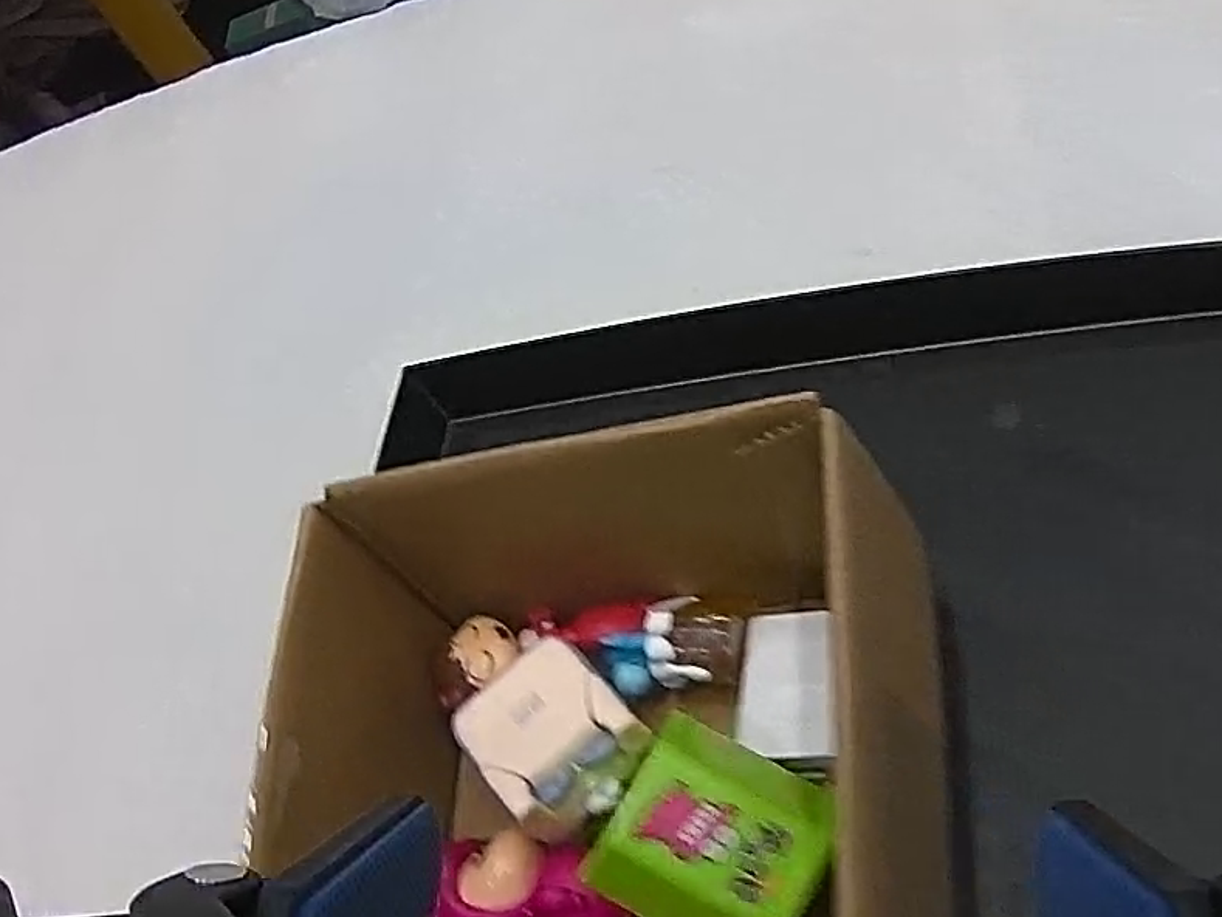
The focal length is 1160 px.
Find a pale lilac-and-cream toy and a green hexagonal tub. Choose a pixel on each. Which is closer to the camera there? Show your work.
Pale lilac-and-cream toy: pixel (549, 733), depth ≈ 30.3 cm
Green hexagonal tub: pixel (711, 872), depth ≈ 27.2 cm
Compare the depths: 27.2 < 30.3
Closer to the camera: green hexagonal tub
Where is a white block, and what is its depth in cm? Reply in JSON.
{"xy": [789, 702], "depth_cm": 30.8}
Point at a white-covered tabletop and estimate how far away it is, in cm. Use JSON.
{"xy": [239, 261], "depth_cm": 54.9}
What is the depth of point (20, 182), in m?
0.695
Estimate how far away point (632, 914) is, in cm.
30.8
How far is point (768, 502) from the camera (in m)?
0.303
